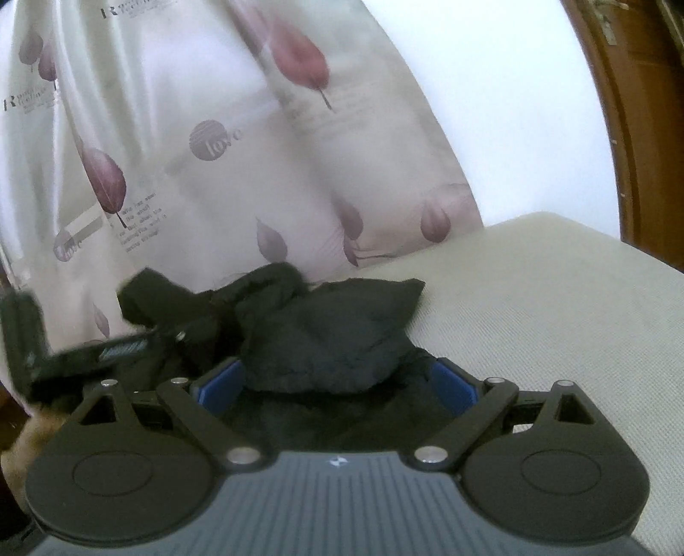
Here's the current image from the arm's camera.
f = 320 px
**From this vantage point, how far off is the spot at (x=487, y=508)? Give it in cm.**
I'd say 4 cm.

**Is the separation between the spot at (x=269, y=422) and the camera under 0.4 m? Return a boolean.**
true

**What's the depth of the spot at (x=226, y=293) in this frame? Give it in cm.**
I'd estimate 54 cm.

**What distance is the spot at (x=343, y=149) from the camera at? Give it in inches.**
17 in from the camera.

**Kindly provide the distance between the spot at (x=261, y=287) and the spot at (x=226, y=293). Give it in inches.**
~3 in

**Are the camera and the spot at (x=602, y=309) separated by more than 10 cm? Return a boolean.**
true

